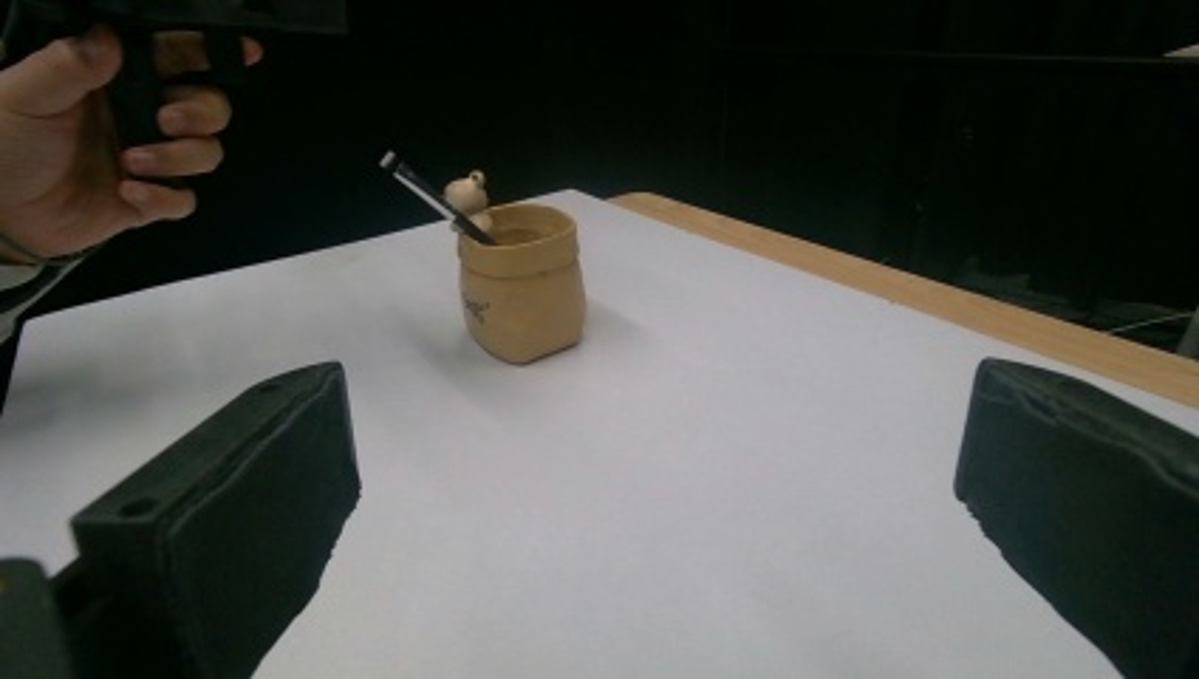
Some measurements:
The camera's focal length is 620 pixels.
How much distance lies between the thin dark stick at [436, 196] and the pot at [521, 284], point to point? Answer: about 6.8 cm
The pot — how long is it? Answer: about 10.4 cm
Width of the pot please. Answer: about 7.3 cm
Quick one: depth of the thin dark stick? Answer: about 34.5 cm
